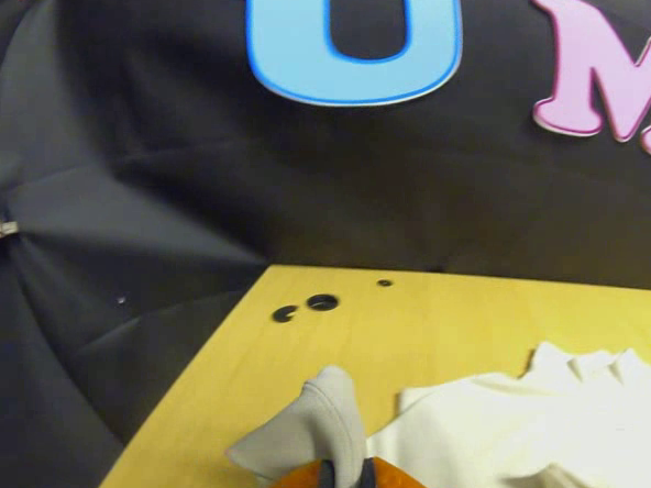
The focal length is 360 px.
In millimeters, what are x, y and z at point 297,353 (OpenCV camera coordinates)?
(-37, 157, 427)

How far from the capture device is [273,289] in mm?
619

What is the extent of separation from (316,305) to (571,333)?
0.41 metres

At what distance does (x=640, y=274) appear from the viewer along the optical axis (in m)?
0.48

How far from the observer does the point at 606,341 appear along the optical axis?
38.2cm

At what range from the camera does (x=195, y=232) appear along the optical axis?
641mm

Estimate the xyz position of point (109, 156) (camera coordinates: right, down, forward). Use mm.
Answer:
(-387, -199, 535)

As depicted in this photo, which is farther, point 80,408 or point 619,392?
point 80,408

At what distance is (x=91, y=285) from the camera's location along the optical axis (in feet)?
1.82

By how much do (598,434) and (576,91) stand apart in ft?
1.63

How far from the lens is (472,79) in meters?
0.40

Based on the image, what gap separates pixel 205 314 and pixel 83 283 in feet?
0.88

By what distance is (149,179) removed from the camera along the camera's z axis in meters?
0.57

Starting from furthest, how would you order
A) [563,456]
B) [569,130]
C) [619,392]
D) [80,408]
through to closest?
1. [80,408]
2. [569,130]
3. [619,392]
4. [563,456]

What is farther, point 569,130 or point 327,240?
point 327,240

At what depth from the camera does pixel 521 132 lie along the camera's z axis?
41.6 cm

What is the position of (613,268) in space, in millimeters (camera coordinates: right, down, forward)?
(526, 21, 492)

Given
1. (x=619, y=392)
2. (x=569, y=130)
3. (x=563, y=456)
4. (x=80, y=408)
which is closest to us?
(x=563, y=456)

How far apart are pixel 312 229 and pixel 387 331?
0.26m

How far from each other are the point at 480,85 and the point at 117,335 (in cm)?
77.1

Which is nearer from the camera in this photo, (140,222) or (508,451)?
(508,451)

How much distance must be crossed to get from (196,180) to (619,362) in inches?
28.02

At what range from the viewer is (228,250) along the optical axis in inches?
26.69
